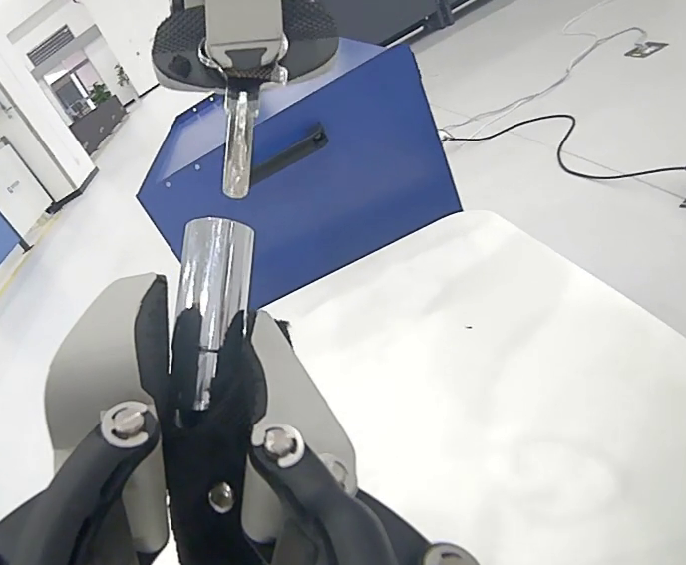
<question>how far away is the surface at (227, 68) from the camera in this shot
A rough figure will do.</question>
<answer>14 cm.</answer>
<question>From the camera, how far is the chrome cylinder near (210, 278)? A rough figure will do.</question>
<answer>12 cm.</answer>
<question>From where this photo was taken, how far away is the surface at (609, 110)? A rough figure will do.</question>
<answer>207 cm.</answer>
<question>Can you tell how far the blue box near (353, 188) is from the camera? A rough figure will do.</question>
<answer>70 cm.</answer>
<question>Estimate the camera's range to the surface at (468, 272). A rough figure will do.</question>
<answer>58 cm.</answer>
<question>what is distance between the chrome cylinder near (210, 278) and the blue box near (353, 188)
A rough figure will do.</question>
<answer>59 cm.</answer>
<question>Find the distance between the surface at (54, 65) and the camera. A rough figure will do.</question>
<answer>618 cm.</answer>
